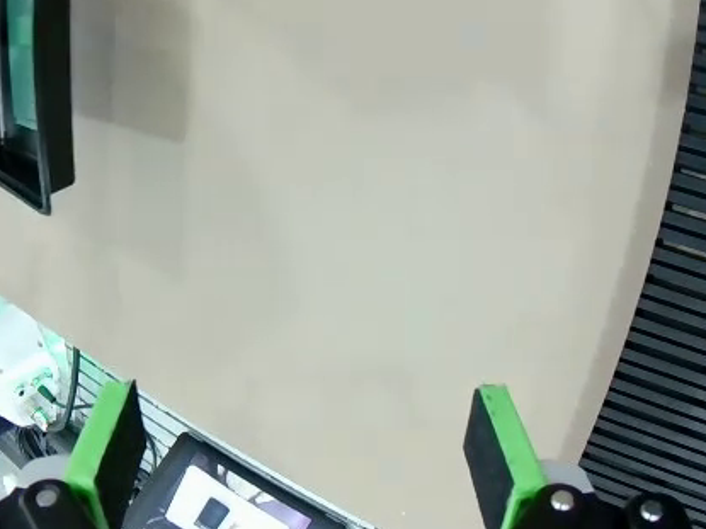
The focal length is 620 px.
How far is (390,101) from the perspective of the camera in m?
0.30

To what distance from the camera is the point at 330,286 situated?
35.2 cm

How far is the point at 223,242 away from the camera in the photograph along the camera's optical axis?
1.272 feet

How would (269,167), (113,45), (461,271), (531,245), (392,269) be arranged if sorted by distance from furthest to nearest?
(113,45) → (269,167) → (392,269) → (461,271) → (531,245)

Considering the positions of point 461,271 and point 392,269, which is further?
point 392,269

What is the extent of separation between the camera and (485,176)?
28.3 centimetres

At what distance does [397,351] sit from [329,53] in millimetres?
167

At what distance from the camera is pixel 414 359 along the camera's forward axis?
1.110 ft

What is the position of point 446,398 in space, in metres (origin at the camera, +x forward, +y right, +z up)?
(0.335, 0.053, -0.075)

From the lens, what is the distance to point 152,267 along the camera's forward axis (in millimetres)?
435

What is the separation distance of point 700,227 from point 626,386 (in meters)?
0.08

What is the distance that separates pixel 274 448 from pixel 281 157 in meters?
0.21

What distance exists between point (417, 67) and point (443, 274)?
10.5 cm

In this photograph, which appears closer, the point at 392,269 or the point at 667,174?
the point at 667,174

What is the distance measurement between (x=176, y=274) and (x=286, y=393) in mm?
117

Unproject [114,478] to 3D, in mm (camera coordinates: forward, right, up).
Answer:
(106, -45, -42)

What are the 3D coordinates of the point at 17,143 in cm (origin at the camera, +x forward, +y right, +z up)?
(40.3, -25.1, 8.9)

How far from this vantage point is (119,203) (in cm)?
43.4

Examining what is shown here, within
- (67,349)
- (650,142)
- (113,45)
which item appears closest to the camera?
(650,142)

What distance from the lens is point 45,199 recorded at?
1.107 feet

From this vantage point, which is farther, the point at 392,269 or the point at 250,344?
the point at 250,344

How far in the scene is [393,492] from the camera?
378 millimetres

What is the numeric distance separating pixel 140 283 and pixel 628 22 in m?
0.38
